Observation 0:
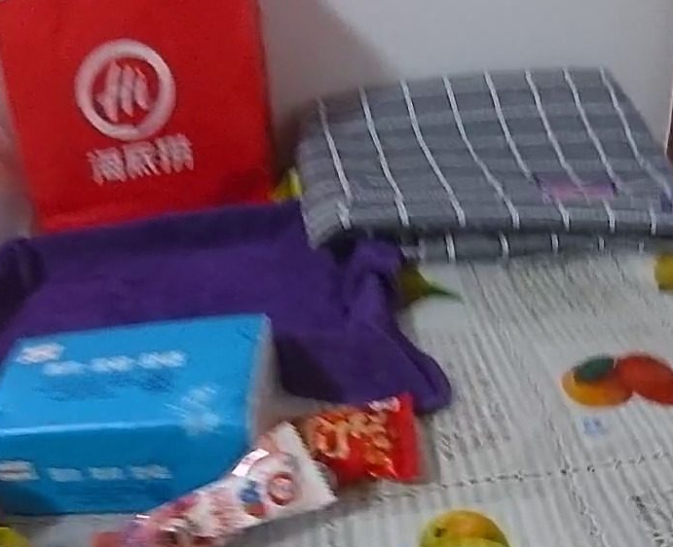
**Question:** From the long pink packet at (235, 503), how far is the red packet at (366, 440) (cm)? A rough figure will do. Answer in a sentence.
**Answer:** I'd say 7 cm.

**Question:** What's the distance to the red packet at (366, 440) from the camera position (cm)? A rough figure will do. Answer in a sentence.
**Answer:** The red packet at (366, 440) sits about 28 cm away.

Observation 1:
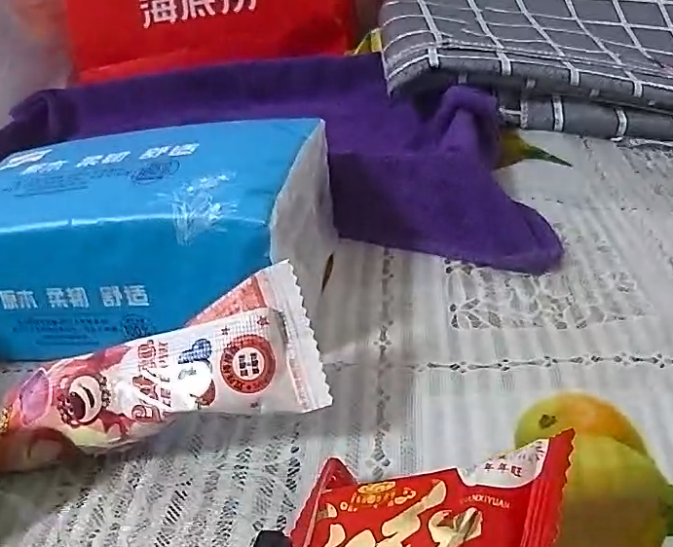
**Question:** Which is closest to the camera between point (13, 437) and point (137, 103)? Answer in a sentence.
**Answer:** Point (13, 437) is the nearer one.

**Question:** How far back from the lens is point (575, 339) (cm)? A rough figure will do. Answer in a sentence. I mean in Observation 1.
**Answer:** Its depth is about 20 cm.

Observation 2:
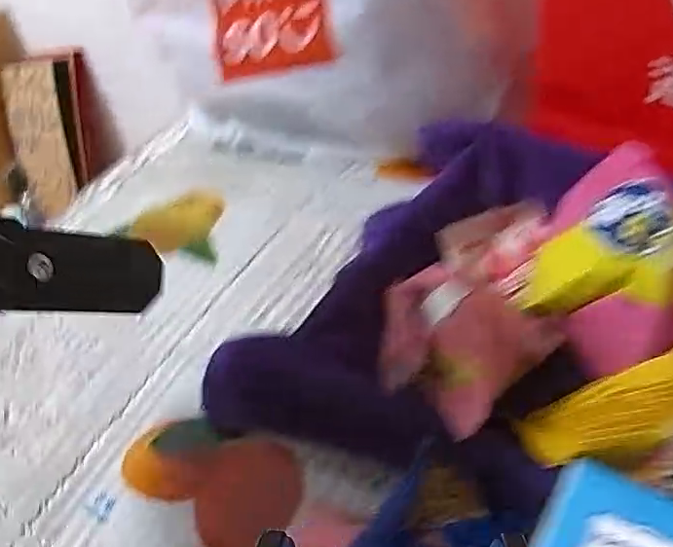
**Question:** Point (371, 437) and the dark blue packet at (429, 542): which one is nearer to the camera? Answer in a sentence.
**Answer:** Pretty sure it's the dark blue packet at (429, 542).

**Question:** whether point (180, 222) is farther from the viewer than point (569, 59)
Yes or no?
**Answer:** Yes.

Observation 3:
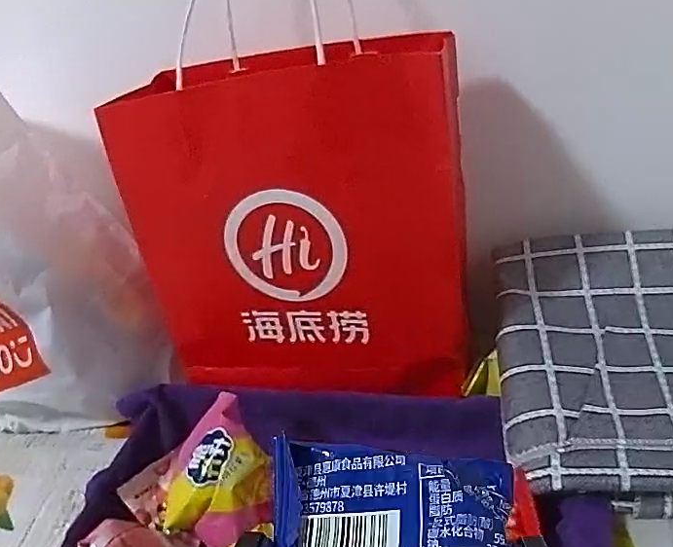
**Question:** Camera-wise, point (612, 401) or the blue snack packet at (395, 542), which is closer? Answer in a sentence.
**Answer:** That's the blue snack packet at (395, 542).

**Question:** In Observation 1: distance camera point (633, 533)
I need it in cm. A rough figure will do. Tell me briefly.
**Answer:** Approximately 13 cm.

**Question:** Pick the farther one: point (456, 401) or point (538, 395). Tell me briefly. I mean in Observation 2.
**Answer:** Probably point (538, 395).

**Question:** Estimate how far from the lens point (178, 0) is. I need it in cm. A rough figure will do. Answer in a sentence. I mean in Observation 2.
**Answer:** That's 37 cm.

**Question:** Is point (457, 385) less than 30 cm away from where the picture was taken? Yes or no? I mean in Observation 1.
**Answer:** Yes.

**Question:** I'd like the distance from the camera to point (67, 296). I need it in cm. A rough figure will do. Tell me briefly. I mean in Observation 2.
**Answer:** 13 cm from the camera.

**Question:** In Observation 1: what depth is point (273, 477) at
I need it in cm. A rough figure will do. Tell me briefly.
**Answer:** 16 cm or so.

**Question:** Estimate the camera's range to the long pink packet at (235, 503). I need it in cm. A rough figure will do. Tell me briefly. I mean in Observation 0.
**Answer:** Approximately 24 cm.

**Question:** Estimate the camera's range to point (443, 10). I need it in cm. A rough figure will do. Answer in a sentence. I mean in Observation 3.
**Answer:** It's roughly 41 cm from the lens.

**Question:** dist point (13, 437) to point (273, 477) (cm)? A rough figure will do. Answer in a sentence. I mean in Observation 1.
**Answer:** They're about 8 cm apart.

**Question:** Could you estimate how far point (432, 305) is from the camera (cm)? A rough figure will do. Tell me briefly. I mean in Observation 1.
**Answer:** Maybe 22 cm.

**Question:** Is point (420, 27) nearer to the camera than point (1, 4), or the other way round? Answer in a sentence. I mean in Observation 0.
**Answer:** The closer one is point (1, 4).

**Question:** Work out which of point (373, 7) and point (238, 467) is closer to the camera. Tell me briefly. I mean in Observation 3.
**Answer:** Point (238, 467), it seems.

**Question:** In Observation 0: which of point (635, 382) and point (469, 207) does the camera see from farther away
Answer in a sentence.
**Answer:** Point (469, 207) is the more distant one.

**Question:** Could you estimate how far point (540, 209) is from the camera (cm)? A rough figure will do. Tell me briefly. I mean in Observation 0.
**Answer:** About 45 cm.

